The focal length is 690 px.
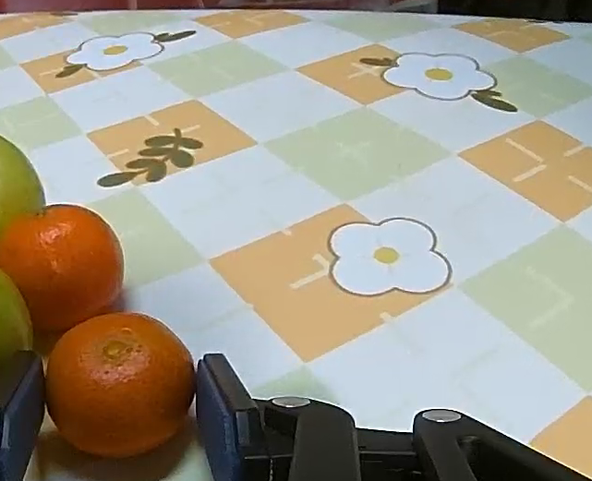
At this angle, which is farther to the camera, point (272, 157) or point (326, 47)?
point (326, 47)

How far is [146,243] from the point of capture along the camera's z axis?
9.17 inches

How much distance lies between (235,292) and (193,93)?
0.146 metres

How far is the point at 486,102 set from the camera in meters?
0.309

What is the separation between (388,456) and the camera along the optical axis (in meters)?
0.096

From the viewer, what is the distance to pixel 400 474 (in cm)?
9.6

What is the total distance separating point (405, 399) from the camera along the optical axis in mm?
178

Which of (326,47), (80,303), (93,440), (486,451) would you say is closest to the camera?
(486,451)

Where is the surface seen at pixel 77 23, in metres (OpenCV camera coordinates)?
(-0.141, -0.145, 0.425)

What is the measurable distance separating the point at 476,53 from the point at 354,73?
0.074m

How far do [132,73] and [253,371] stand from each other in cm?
21.8

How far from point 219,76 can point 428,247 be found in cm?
16.4

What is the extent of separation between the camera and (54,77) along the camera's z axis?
13.79 inches

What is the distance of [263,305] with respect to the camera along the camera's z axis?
8.20 inches

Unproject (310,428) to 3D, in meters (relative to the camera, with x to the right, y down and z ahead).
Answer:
(0.003, 0.026, 0.095)

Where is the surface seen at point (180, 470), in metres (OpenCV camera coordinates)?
(-0.026, 0.056, 0.160)

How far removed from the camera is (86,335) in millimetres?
140

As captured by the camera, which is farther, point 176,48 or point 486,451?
point 176,48

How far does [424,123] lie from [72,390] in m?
0.206

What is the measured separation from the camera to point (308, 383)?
7.22 inches

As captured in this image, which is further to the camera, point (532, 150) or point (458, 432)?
point (532, 150)

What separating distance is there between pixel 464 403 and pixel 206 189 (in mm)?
129

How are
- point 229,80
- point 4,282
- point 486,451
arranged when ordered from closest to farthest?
1. point 486,451
2. point 4,282
3. point 229,80
